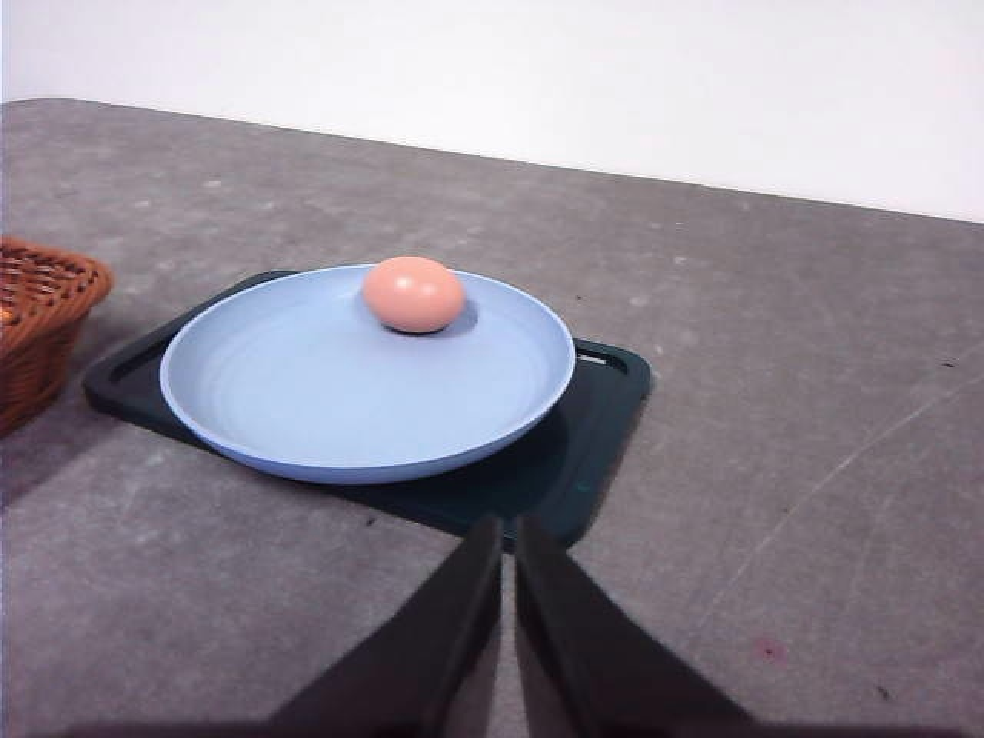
Prompt: will need to grip the pinkish-brown egg @ (415,295), how wide is it
Give it in centimeters. Round it. Just the number.
Response: 6

Prompt: Let me know the depth of the black tray @ (551,475). Give it in centimeters. Round it. Just the number.
Response: 31

Prompt: If you measured from the camera, would the brown wicker basket @ (28,365) or the pinkish-brown egg @ (415,295) be closer?
Response: brown wicker basket

Prompt: please estimate depth for the light blue plate @ (285,375)
Give it in centimeters. Round it. Just the number.
Response: 36

